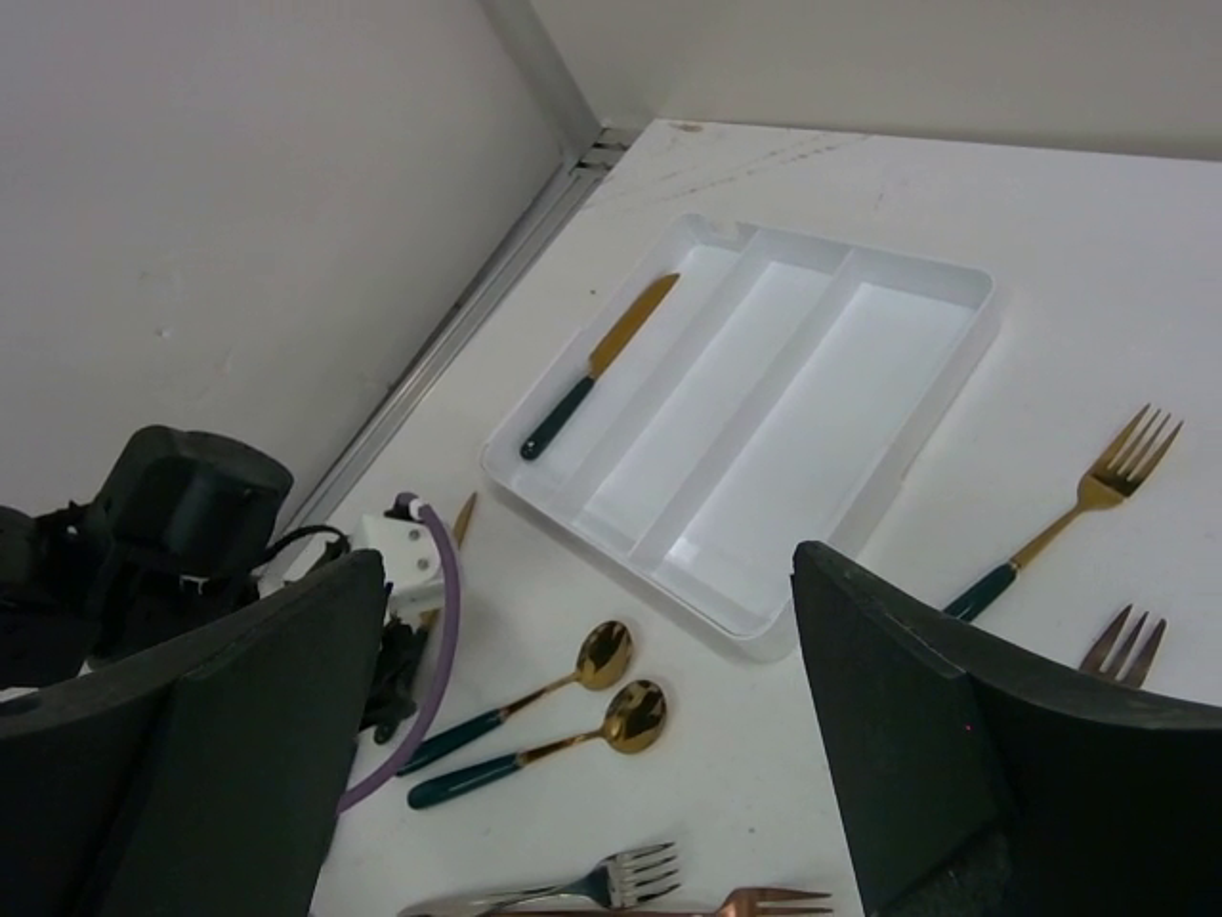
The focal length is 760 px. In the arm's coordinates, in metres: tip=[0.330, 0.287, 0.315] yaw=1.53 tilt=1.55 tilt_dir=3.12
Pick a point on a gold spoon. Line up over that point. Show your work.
Gold spoon: pixel (634, 721)
Where the gripper would land: (875, 843)
Error right in the picture ≈ -0.117 m
Error up in the picture ≈ 0.073 m
Picture right, in the arm's axes = (cos(yaw), sin(yaw)) = (cos(1.53), sin(1.53)) = (0.041, 0.999)
Picture up, in the arm's axes = (-sin(yaw), cos(yaw)) = (-0.999, 0.041)
Move = error right × picture right + error up × picture up = -0.117 × (0.041, 0.999) + 0.073 × (-0.999, 0.041) = (-0.078, -0.114) m
Target = tip + move = (0.330, 0.287) + (-0.078, -0.114) = (0.252, 0.173) m
Length of the move = √((-0.078)² + (-0.114)²) = 0.138 m
Already lined up (within 0.02 m)? 0.138 ≥ 0.02, so no
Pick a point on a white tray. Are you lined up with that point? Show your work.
White tray: pixel (760, 419)
Where the gripper would land: (875, 843)
Error right in the picture ≈ -0.018 m
Error up in the picture ≈ 0.258 m
Picture right, in the arm's axes = (cos(yaw), sin(yaw)) = (cos(1.53), sin(1.53)) = (0.041, 0.999)
Picture up, in the arm's axes = (-sin(yaw), cos(yaw)) = (-0.999, 0.041)
Move = error right × picture right + error up × picture up = -0.018 × (0.041, 0.999) + 0.258 × (-0.999, 0.041) = (-0.258, -0.007) m
Target = tip + move = (0.330, 0.287) + (-0.258, -0.007) = (0.072, 0.280) m
Length of the move = √((-0.258)² + (-0.007)²) = 0.258 m
Lined up (within 0.02 m)? 0.258 ≥ 0.02, so no
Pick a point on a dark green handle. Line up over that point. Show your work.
Dark green handle: pixel (562, 411)
Where the gripper would land: (875, 843)
Error right in the picture ≈ -0.167 m
Error up in the picture ≈ 0.318 m
Picture right, in the arm's axes = (cos(yaw), sin(yaw)) = (cos(1.53), sin(1.53)) = (0.041, 0.999)
Picture up, in the arm's axes = (-sin(yaw), cos(yaw)) = (-0.999, 0.041)
Move = error right × picture right + error up × picture up = -0.167 × (0.041, 0.999) + 0.318 × (-0.999, 0.041) = (-0.325, -0.154) m
Target = tip + move = (0.330, 0.287) + (-0.325, -0.154) = (0.005, 0.133) m
Length of the move = √((-0.325)² + (-0.154)²) = 0.360 m
Already lined up (within 0.02 m)? 0.360 ≥ 0.02, so no
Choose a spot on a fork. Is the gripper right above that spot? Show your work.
Fork: pixel (1135, 453)
Where the gripper would land: (875, 843)
Error right in the picture ≈ 0.170 m
Error up in the picture ≈ 0.166 m
Picture right, in the arm's axes = (cos(yaw), sin(yaw)) = (cos(1.53), sin(1.53)) = (0.041, 0.999)
Picture up, in the arm's axes = (-sin(yaw), cos(yaw)) = (-0.999, 0.041)
Move = error right × picture right + error up × picture up = 0.170 × (0.041, 0.999) + 0.166 × (-0.999, 0.041) = (-0.159, 0.177) m
Target = tip + move = (0.330, 0.287) + (-0.159, 0.177) = (0.171, 0.464) m
Length of the move = √((-0.159)² + 0.177²) = 0.238 m
Lined up (within 0.02 m)? 0.238 ≥ 0.02, so no
